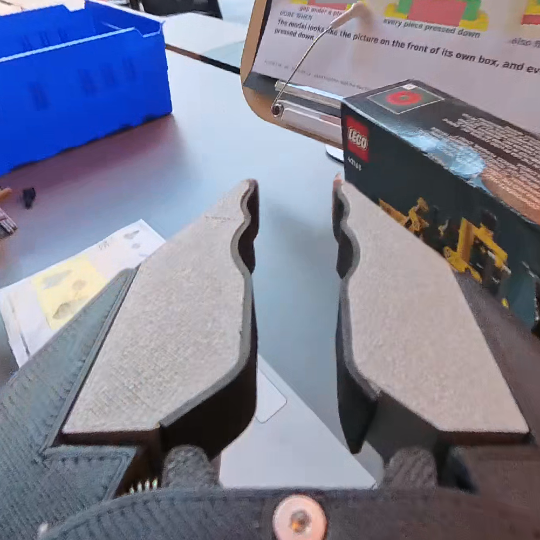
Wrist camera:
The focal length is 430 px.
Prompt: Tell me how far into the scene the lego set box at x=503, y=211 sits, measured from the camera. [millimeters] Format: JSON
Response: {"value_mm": 137}

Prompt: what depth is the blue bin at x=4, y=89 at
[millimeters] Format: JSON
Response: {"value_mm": 389}

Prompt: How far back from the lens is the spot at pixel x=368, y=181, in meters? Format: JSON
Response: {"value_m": 0.217}

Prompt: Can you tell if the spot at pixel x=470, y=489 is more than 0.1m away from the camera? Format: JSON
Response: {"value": false}

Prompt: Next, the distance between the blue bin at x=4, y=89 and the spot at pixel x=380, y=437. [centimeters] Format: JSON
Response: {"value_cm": 44.9}

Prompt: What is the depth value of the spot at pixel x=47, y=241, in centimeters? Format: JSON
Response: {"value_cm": 35.2}

